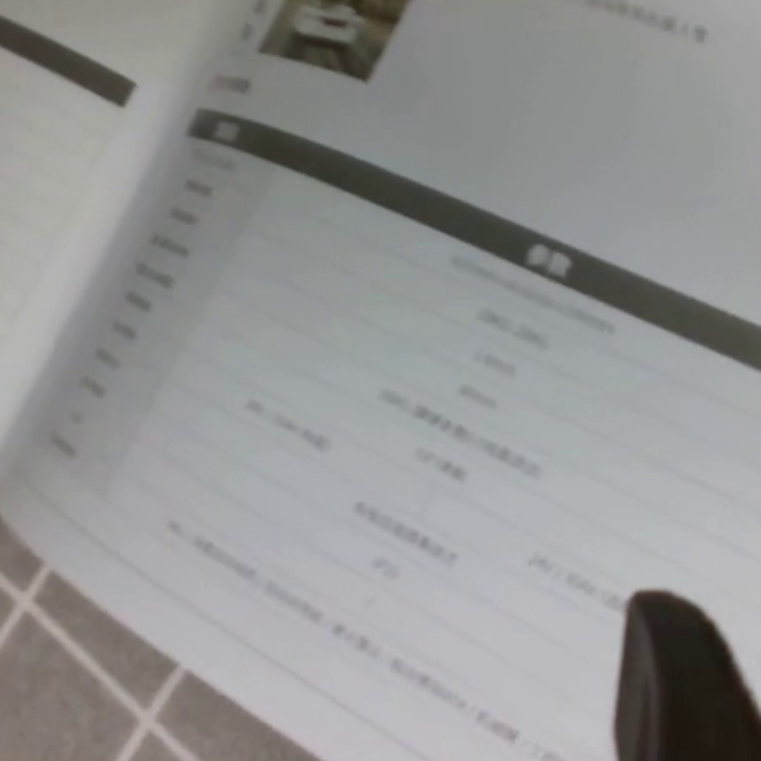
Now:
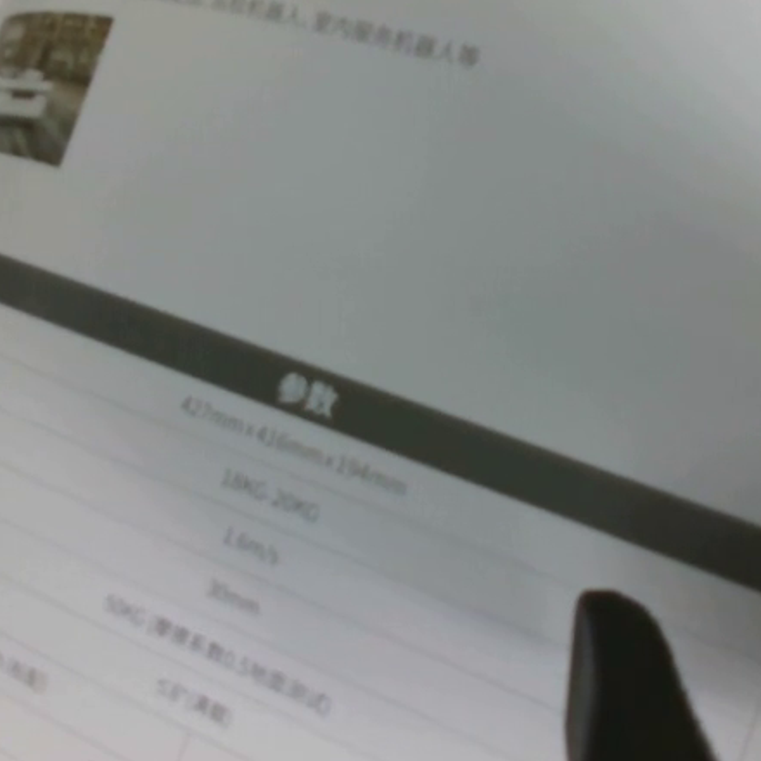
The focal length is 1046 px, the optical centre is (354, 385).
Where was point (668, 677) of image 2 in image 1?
on the gripper
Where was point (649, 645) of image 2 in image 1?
on the gripper
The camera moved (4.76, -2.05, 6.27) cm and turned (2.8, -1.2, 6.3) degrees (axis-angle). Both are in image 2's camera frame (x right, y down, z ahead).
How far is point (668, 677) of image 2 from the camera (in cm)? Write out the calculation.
Match in image 1: it moves with the camera, so can't triangulate
Depth by eye: about 9.4 cm
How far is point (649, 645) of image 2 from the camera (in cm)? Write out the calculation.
Match in image 1: it moves with the camera, so can't triangulate
Depth by eye: about 10.0 cm
